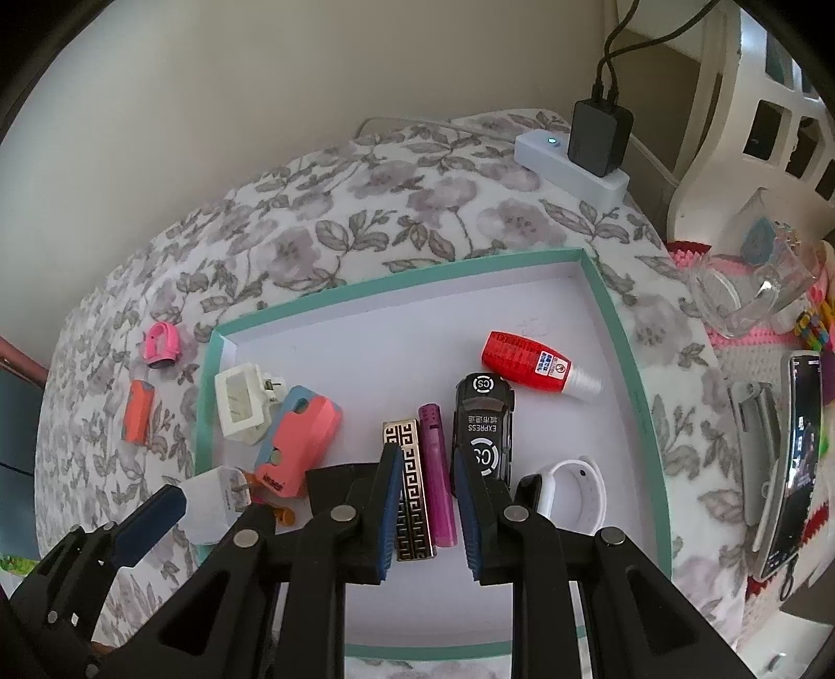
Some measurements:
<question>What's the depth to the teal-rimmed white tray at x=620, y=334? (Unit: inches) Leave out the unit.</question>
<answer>6.6</answer>
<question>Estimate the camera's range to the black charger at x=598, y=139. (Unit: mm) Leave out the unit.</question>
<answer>187</answer>
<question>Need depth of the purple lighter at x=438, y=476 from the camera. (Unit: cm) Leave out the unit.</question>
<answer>16.6</answer>
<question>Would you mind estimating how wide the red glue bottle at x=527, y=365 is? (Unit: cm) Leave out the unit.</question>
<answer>2.7</answer>
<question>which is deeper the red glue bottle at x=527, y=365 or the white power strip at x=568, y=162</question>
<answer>white power strip</answer>
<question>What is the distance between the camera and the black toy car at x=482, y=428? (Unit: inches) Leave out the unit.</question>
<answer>6.3</answer>
